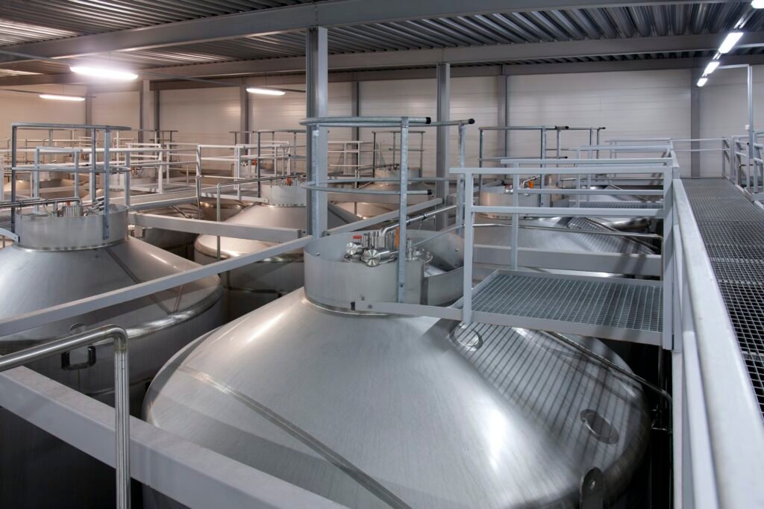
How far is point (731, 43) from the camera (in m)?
6.312
